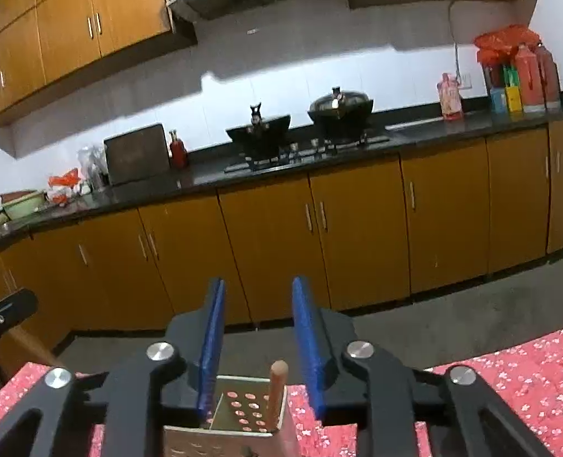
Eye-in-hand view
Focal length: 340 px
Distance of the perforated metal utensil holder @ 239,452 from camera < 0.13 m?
No
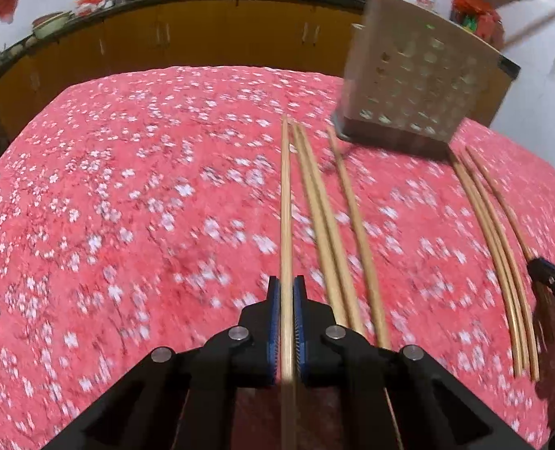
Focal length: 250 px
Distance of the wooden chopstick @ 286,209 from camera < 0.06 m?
No
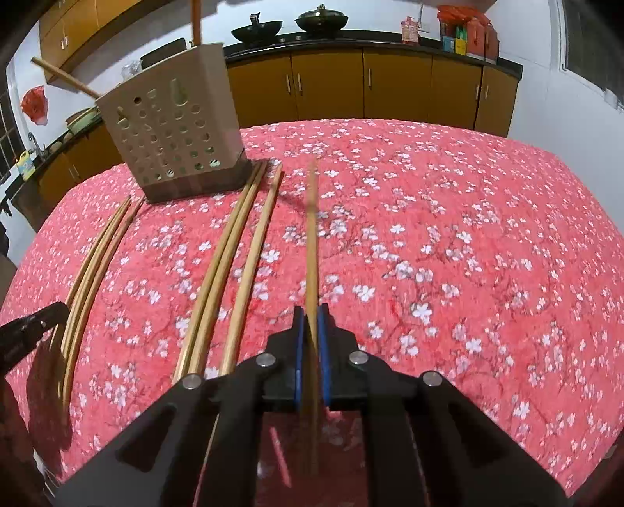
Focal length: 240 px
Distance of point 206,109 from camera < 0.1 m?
No
